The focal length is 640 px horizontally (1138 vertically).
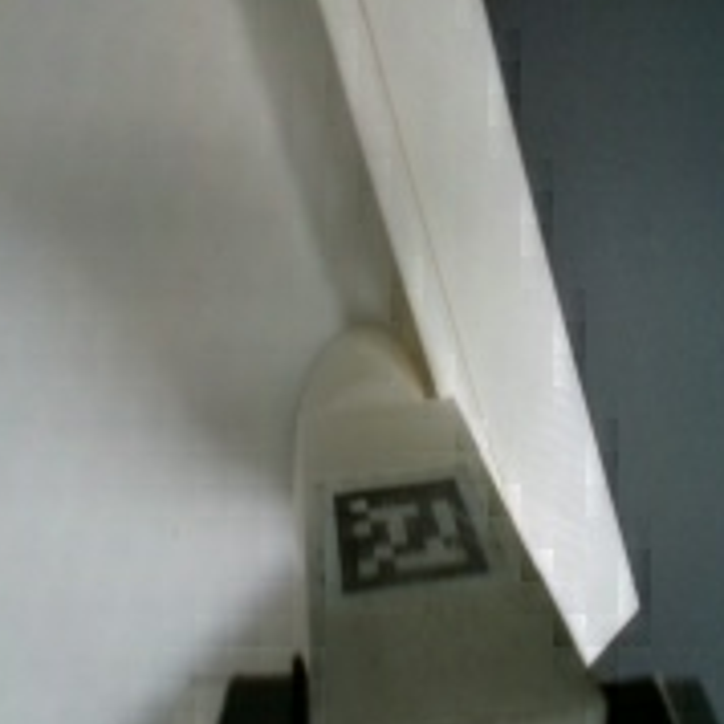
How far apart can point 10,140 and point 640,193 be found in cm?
14.6

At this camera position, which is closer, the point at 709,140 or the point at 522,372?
the point at 522,372

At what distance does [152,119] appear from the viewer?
0.14 meters

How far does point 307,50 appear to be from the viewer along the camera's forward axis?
145mm

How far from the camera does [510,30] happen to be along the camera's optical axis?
151mm

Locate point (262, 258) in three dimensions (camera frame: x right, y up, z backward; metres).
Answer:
(-0.023, 0.014, -0.151)

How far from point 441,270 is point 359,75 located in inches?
1.05

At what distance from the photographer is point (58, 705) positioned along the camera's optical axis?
0.528ft

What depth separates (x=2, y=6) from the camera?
140 millimetres

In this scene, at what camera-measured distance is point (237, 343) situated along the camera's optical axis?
0.502ft

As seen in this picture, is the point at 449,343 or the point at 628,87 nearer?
the point at 449,343

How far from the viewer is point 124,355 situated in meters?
0.15

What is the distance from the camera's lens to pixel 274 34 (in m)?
0.14

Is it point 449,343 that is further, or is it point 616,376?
point 616,376

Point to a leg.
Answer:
(416, 543)

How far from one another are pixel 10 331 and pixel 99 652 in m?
0.05

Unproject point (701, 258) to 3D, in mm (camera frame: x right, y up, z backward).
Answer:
(88, 15, -162)
